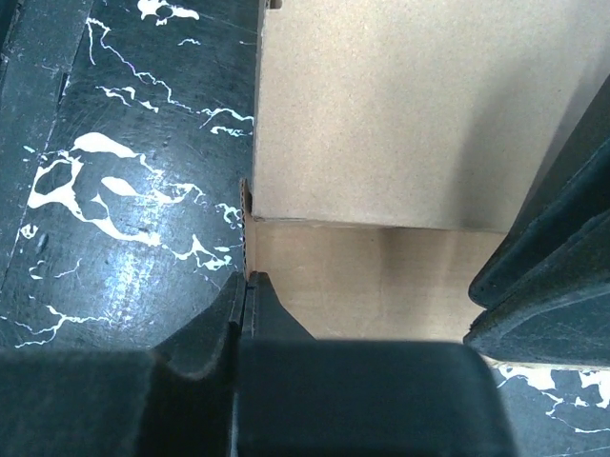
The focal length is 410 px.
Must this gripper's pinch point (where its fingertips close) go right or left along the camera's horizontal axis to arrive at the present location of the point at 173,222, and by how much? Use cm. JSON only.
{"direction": "left", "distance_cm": 3.6}

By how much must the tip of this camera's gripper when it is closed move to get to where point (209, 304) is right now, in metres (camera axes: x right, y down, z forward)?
(-0.021, 0.014, 0.029)

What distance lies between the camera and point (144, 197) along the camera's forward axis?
17.3cm

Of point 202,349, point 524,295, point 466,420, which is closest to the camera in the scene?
point 466,420

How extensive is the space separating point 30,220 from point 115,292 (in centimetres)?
4.8

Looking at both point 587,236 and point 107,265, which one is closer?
point 587,236

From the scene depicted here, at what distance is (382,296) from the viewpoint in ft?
0.57

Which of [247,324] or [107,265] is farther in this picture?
[107,265]

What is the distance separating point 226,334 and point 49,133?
0.494 feet

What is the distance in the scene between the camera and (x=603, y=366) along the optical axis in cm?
11.1

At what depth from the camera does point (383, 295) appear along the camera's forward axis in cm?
17.5

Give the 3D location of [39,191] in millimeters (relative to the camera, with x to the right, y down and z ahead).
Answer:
(-113, -16, 166)

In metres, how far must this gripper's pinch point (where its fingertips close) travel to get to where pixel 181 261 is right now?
0.04

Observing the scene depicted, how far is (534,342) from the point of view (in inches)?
4.42

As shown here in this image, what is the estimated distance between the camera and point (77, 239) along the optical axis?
16.9 centimetres

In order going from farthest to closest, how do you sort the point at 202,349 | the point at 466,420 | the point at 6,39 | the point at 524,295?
the point at 6,39
the point at 524,295
the point at 202,349
the point at 466,420

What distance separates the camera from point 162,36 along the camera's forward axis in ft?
0.57

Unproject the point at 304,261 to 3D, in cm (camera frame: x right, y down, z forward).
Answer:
(-0.1, 1.3, 16.6)

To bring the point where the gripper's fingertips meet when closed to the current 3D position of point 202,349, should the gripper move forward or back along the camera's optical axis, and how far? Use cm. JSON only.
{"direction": "back", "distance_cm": 7.2}

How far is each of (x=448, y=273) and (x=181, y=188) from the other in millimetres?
118

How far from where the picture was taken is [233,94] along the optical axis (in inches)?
7.02

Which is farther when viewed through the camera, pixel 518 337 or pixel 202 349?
pixel 518 337

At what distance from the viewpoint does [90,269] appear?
0.17 metres

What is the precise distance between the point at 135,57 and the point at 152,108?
0.075 feet

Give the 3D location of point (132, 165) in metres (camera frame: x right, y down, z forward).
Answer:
(-0.074, -0.027, 0.172)

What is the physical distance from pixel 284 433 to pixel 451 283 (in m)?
0.16

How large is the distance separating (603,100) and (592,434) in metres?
0.17
